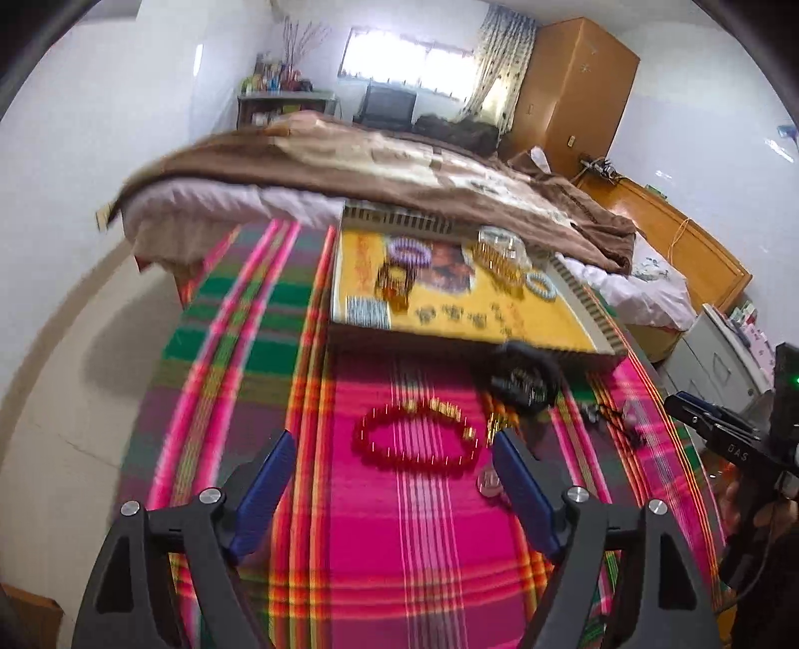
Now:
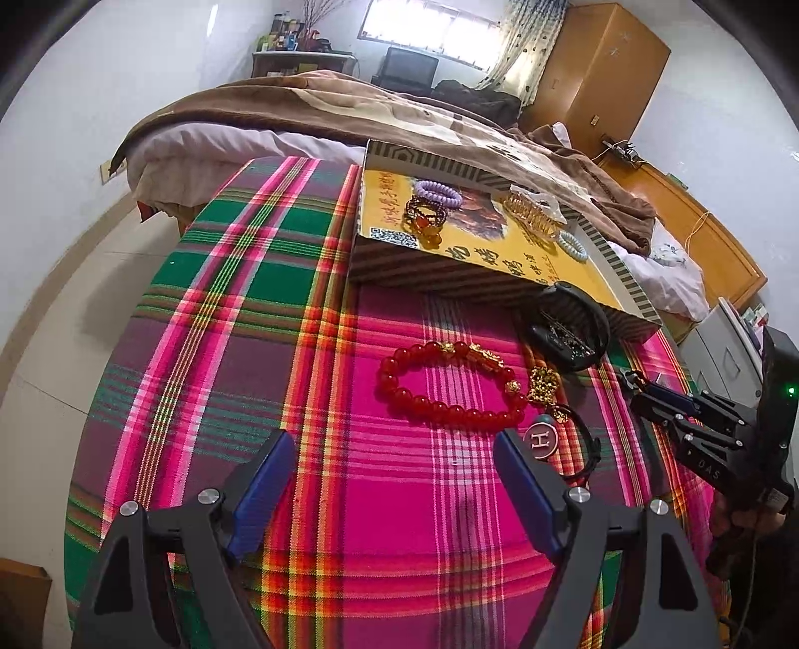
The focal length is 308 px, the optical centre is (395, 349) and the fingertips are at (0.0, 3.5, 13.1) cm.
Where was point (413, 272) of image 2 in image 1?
[381, 343]
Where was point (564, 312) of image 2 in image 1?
[518, 363]
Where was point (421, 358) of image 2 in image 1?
[389, 416]
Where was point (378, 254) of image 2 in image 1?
[349, 332]
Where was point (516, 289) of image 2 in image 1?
[474, 348]
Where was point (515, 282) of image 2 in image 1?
[472, 344]
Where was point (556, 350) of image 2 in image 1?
[513, 397]
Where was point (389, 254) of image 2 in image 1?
[359, 332]
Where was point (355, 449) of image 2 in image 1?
[336, 493]
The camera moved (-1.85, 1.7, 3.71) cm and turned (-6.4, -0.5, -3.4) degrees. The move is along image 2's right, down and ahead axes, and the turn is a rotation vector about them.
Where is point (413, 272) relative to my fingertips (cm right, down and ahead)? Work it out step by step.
Same point in image 1: (381, 343)
Lens distortion: small
With the camera's turn undone = (381, 343) rotated by (6.4, 0.5, 3.4) degrees = (385, 308)
Shift in y = 308 − 272 = 36 px
Pixels from centre = 308 − 349 = -41 px
Depth = (focal length × move down − pixels from centre × move ahead) ÷ shift = (308 × 1.7 − (-41) × 3.71) ÷ 36 = (523.6 − (-152.11)) ÷ 36 = 675.71 ÷ 36 = 18.8 cm
Right of the camera = (x − centre x) × depth ÷ focal length = (413 − 395) × 18.8 ÷ 308 = 1.1 cm
Down from the camera = (y − centre y) × depth ÷ focal length = (272 − 349) × 18.8 ÷ 308 = -4.7 cm
From the fingertips = (right, down, depth) − fingertips = (1.1, -4.7, 18.8) − (0.0, 3.5, 13.1) = (1.1, -8.2, 5.7) cm
Between the fingers? no
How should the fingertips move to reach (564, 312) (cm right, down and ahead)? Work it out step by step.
Same point in image 1: (518, 363)
Lens distortion: too large to triangulate
Depth by eye ≈ 21.8 cm
Right of the camera ≈ 13.4 cm
Down from the camera ≈ -2.9 cm
From the fingertips = (right, down, depth) − fingertips = (13.4, -2.9, 21.8) − (0.0, 3.5, 13.1) = (13.4, -6.4, 8.7) cm
Between the fingers? no
